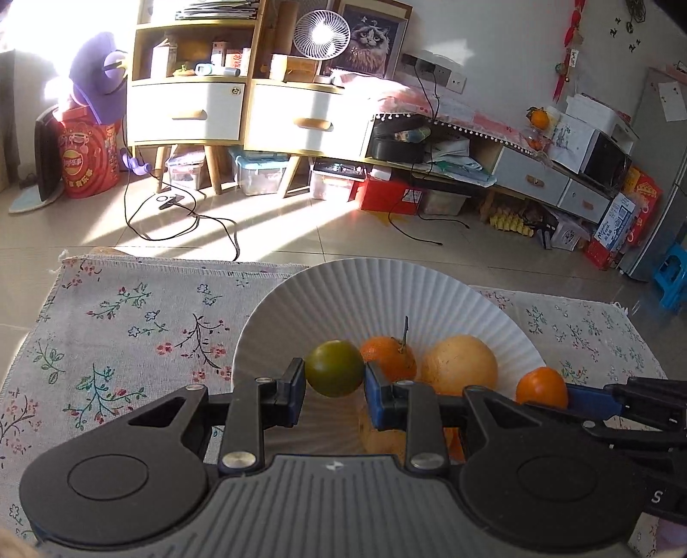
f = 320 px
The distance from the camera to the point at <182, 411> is 8cm.
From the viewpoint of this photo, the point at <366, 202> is 110cm away.
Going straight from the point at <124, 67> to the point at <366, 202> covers 96cm.
